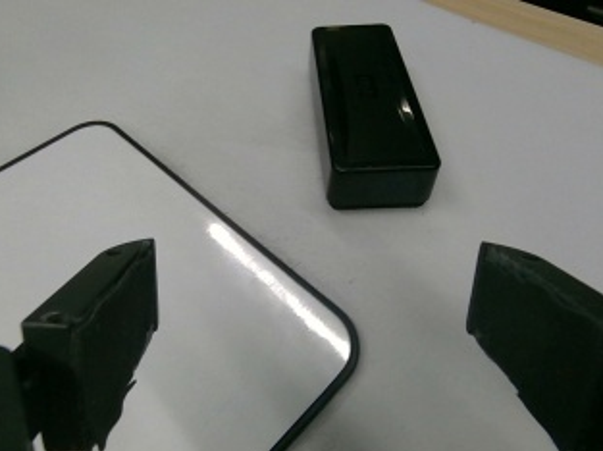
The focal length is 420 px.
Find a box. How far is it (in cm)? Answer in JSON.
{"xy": [368, 106], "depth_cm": 20.6}
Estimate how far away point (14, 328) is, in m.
0.172
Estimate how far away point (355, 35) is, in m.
0.245
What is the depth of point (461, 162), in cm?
22.0
